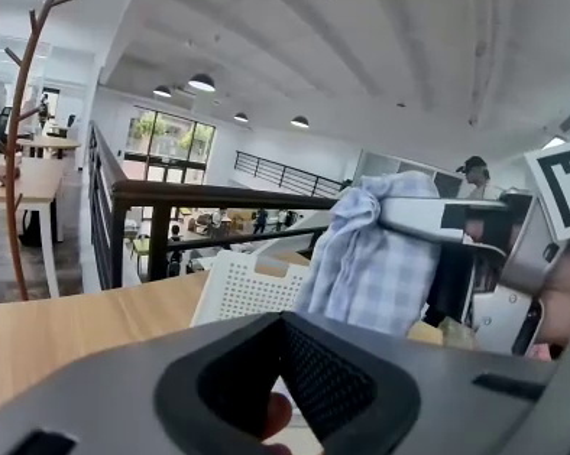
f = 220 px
Q: the depth at point (217, 135)? I need it in feet. No need to be exact. Reply in plain English.
A: Point (217, 135) sits 22 feet from the camera.
Q: camera distance: the basket at (245, 283) less than the cloth at (375, 247)?
A: no
Q: How far do you reckon point (217, 135) is from the basket at (245, 283)? I need it in feet. No need to be exact. Reply in plain English.
A: Measured in 3D, the distance from point (217, 135) to the basket at (245, 283) is 24 feet.
Q: Checking: how far is point (411, 107) from my camera right now? I need it in feet. No need to be exact. Reply in plain English.
A: Point (411, 107) has a depth from the camera of 16 feet.
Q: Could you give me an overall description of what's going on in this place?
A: This is a bright, open indoor space with a white ceiling, seen from an upper level with a dark railing that overlooks a lower floor with people and furniture. In the foreground, a gripper holds up a blue and white checked cloth near a white perforated basket on a wooden surface. A person in a dark cap is visible in the background on the right.
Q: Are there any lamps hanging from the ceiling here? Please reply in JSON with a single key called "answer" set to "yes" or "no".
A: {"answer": "yes"}
